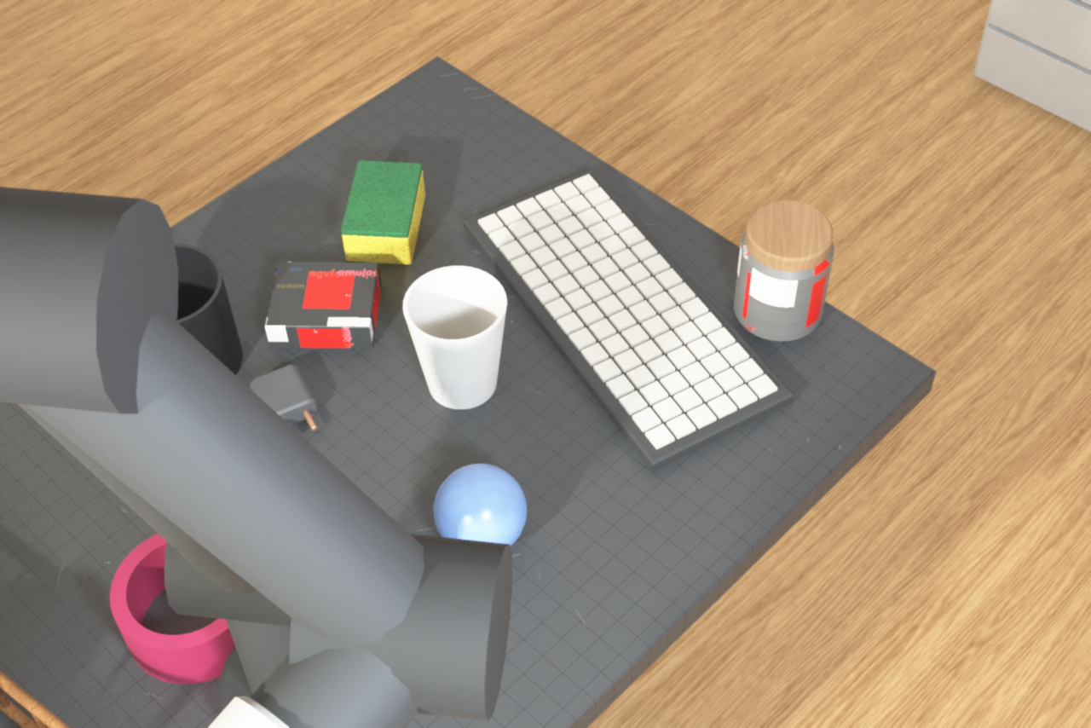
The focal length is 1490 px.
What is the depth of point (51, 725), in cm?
92.2
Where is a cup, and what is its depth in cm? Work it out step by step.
Position in the image: (457, 316)
Endpoints: (442, 268), (486, 399)
Size in the image = √((486 - 442)² + (399 - 268)²) = 138 px
Actual size ≈ 10.8 cm
Depth = focal length × actual size / size in the image = 1490 × 10.8 / 138 = 116.6 cm
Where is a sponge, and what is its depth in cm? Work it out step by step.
Position in the image: (383, 212)
Endpoints: (347, 205), (419, 219)
Size in the image = √((419 - 347)² + (219 - 205)²) = 73 px
Actual size ≈ 6.2 cm
Depth = focal length × actual size / size in the image = 1490 × 6.2 / 73 = 126.5 cm
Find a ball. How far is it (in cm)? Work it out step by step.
Position in the image: (481, 505)
Endpoints: (435, 496), (526, 508)
Size in the image = √((526 - 435)² + (508 - 496)²) = 92 px
Actual size ≈ 6.4 cm
Depth = focal length × actual size / size in the image = 1490 × 6.4 / 92 = 103.7 cm
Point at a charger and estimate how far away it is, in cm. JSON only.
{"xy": [287, 395], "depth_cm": 115.3}
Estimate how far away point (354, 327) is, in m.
1.19
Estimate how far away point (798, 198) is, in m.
2.28
